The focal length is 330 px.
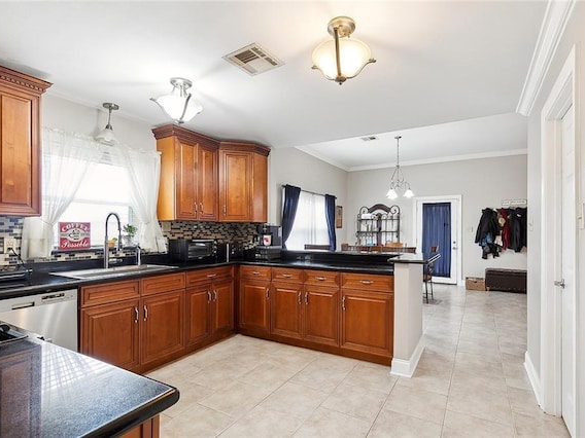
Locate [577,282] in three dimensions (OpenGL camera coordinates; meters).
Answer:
(1.35, -0.30, -1.51)

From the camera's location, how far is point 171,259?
3.80 meters

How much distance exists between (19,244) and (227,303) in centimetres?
196

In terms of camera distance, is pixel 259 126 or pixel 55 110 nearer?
pixel 55 110

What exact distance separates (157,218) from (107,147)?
871 mm

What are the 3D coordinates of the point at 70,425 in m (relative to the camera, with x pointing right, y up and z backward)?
(-0.44, -0.41, -0.67)

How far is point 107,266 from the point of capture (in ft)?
10.3

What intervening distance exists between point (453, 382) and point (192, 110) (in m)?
3.09

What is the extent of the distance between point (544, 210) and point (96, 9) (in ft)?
10.1

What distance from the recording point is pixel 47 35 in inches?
80.3

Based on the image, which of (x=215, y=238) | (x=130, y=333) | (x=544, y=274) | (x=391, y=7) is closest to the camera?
(x=391, y=7)

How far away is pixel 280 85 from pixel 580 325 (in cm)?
246

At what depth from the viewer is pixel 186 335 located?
10.7ft

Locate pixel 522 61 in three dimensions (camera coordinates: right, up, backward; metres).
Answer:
(1.60, 1.10, -2.22)

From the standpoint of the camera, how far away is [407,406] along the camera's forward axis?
2.33 m

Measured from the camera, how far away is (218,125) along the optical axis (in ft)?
12.3

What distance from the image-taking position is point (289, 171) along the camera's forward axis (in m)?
5.71

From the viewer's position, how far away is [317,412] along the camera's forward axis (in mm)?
2278

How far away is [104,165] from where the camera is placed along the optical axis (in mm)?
3349

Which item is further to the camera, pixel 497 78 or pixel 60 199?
pixel 60 199

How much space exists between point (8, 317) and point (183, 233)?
6.72 ft

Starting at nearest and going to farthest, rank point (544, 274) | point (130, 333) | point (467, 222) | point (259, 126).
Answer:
1. point (544, 274)
2. point (130, 333)
3. point (259, 126)
4. point (467, 222)

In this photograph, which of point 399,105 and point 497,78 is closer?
point 497,78
